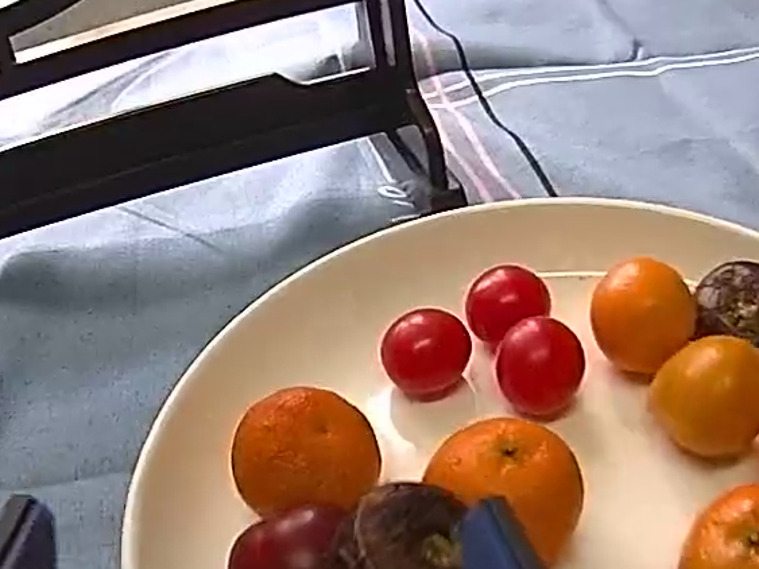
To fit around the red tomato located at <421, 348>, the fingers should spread 0.030 m.
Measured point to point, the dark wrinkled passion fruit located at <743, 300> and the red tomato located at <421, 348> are 0.114 m apart.
